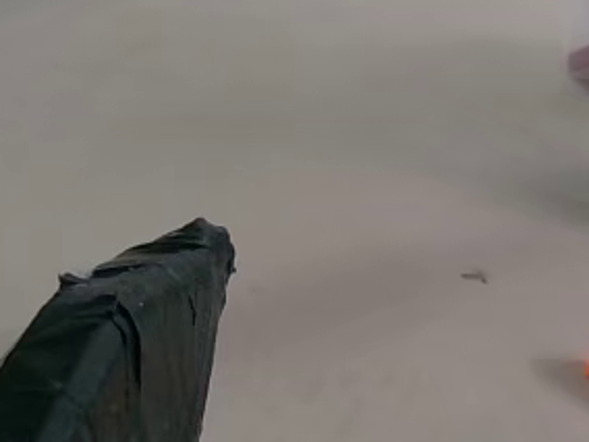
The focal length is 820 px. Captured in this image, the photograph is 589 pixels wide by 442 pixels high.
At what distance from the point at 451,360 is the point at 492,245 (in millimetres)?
52

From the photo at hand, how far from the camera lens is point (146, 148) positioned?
0.303 meters

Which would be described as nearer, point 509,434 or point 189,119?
point 509,434

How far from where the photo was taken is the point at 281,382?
233 mm

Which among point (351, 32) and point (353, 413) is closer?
point (353, 413)

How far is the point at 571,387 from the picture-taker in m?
0.233

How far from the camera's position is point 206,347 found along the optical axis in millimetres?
98

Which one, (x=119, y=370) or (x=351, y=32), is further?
(x=351, y=32)

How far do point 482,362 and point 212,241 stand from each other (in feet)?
0.515

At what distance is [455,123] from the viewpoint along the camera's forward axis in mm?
323

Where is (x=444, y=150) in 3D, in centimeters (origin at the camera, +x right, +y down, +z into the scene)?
(5.9, -2.7, 31.0)

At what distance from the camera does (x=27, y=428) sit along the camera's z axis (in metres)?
0.065

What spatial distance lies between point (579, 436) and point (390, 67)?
18.4cm

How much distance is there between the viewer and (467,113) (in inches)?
12.92

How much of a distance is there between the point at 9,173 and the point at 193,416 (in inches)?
8.62

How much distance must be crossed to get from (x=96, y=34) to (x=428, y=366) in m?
0.207

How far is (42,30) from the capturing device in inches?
13.98

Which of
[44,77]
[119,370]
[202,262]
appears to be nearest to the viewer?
[119,370]

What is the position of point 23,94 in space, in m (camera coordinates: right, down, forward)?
(-0.100, -0.048, 0.322)

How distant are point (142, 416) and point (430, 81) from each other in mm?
286

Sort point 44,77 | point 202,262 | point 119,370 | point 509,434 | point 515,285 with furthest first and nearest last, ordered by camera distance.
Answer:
point 44,77 → point 515,285 → point 509,434 → point 202,262 → point 119,370

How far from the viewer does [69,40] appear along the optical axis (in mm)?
349

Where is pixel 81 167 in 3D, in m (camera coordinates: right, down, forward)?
(-0.072, -0.019, 0.294)
